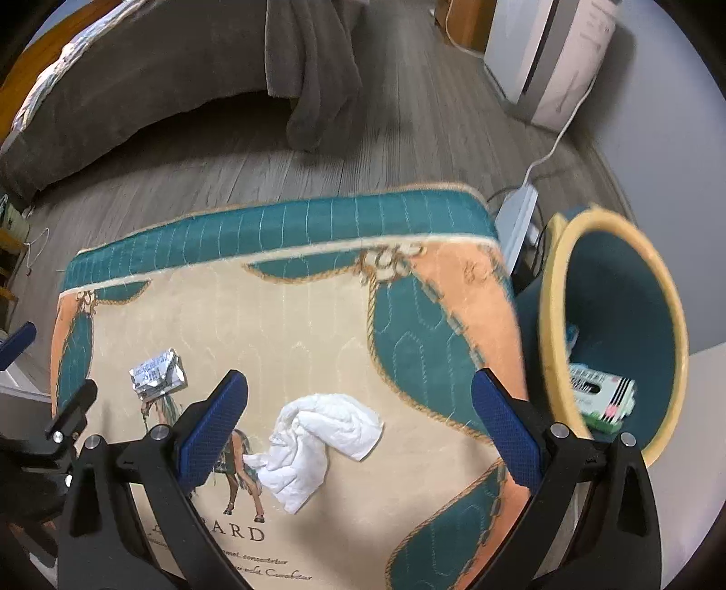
**Question:** Find the depth of the spot at (263,253). Give it in cm. Roughly is fine. Number only.
**Answer:** 21

**Question:** Is it the case that the spot at (493,99) lies farther from the camera than the spot at (502,278)? (yes/no)
**Answer:** Yes.

**Question:** the spot at (478,507) vs the spot at (360,144), which is further away
**Answer:** spot at (360,144)

